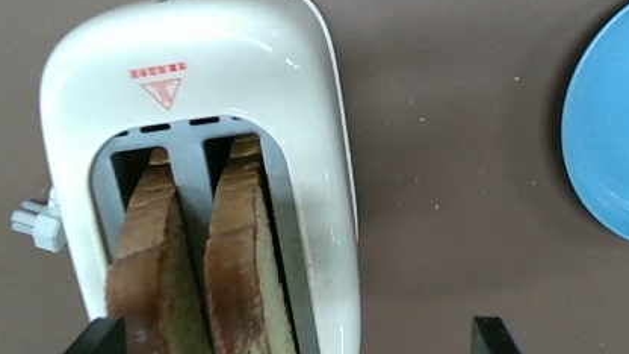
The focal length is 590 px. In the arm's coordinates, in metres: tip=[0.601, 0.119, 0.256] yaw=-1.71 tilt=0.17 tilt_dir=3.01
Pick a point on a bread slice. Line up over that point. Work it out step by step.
Bread slice: pixel (247, 301)
Where the gripper would land: (313, 190)
Gap right in the picture ≈ -0.022 m
Gap up in the picture ≈ -0.016 m
Picture right, in the arm's axes = (cos(yaw), sin(yaw)) = (cos(-1.71), sin(-1.71)) = (-0.139, -0.990)
Picture up, in the arm's axes = (-sin(yaw), cos(yaw)) = (0.990, -0.139)
Move = gap right × picture right + gap up × picture up = -0.022 × (-0.139, -0.990) + (-0.016) × (0.990, -0.139) = (-0.013, 0.024) m
New position = tip + move = (0.601, 0.119) + (-0.013, 0.024) = (0.588, 0.143) m
Length of the move = √((-0.013)² + 0.024²) = 0.027 m
Lined up to begin with (within 0.02 m)? 0.027 ≥ 0.02, so no
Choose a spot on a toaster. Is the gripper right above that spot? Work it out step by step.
Toaster: pixel (203, 64)
Where the gripper would land: (313, 190)
Gap right in the picture ≈ -0.043 m
Gap up in the picture ≈ 0.058 m
Picture right, in the arm's axes = (cos(yaw), sin(yaw)) = (cos(-1.71), sin(-1.71)) = (-0.139, -0.990)
Picture up, in the arm's axes = (-sin(yaw), cos(yaw)) = (0.990, -0.139)
Move = gap right × picture right + gap up × picture up = -0.043 × (-0.139, -0.990) + 0.058 × (0.990, -0.139) = (0.063, 0.035) m
New position = tip + move = (0.601, 0.119) + (0.063, 0.035) = (0.664, 0.154) m
Length of the move = √(0.063² + 0.035²) = 0.072 m
Lined up (within 0.02 m)? 0.072 ≥ 0.02, so no
